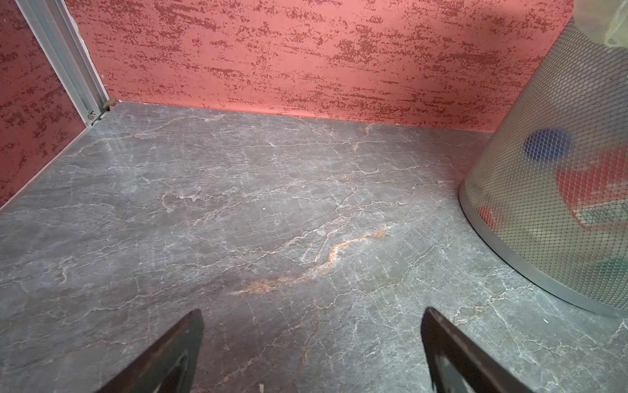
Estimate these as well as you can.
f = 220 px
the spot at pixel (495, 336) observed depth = 193 millimeters
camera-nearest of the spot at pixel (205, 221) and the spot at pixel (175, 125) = the spot at pixel (205, 221)
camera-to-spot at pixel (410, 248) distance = 243 millimeters
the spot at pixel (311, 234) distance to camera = 237 millimeters
